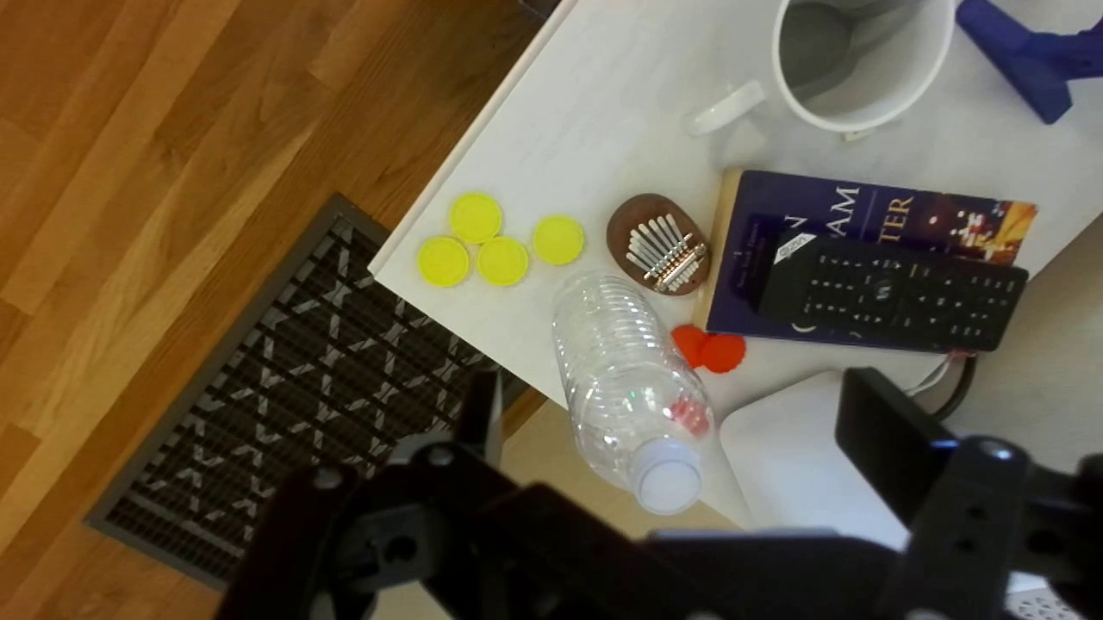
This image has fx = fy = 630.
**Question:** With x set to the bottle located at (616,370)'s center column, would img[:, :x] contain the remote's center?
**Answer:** no

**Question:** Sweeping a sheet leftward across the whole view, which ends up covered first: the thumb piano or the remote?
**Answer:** the remote

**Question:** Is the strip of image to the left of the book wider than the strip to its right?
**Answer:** yes

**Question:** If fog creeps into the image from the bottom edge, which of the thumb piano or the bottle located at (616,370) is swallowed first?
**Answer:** the bottle

